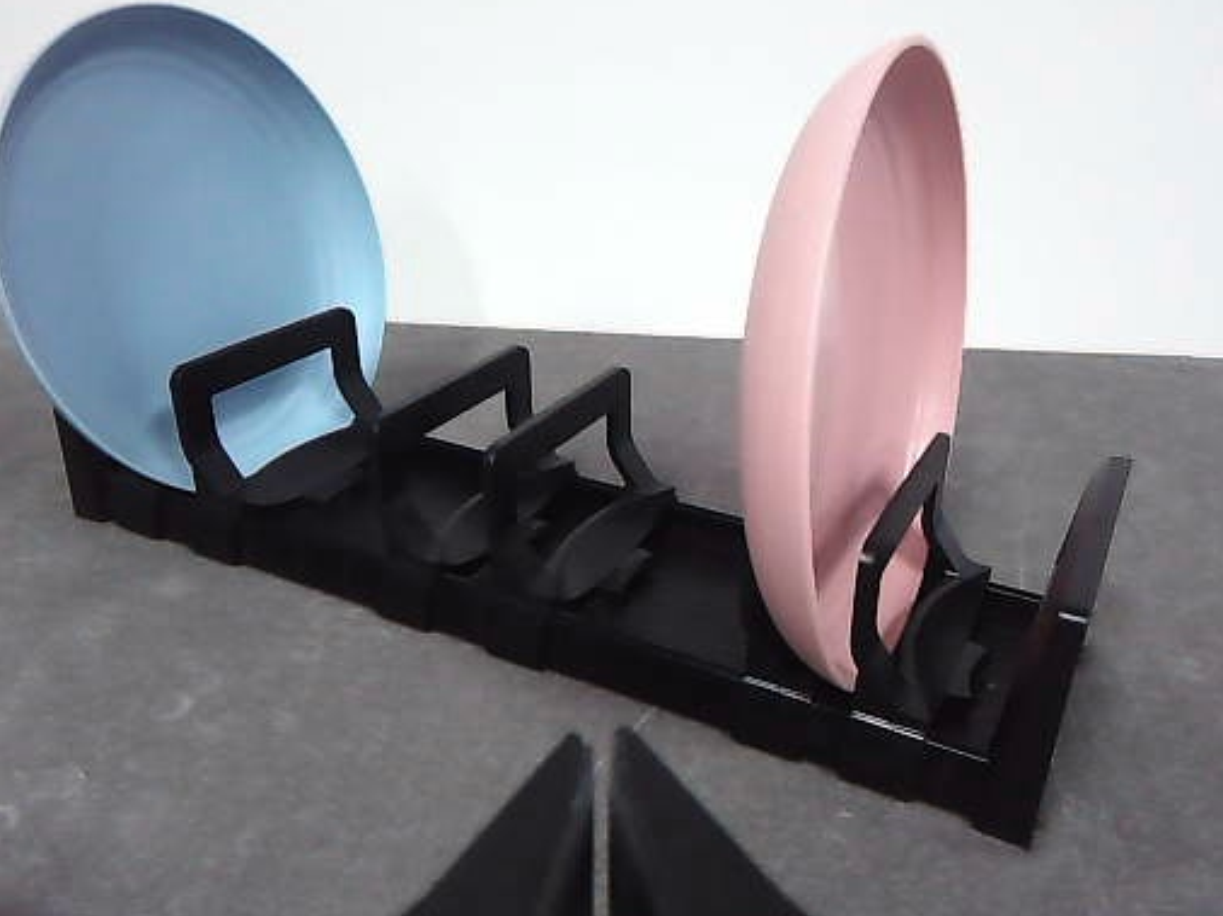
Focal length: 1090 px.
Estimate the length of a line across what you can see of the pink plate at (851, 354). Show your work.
True size ≈ 17.3 cm
Edges: (829, 676), (873, 54)
Size in pixels = √((873 - 829)² + (676 - 54)²) = 624 px
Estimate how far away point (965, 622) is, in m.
0.394
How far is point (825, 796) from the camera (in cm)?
33.6
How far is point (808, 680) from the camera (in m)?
0.349
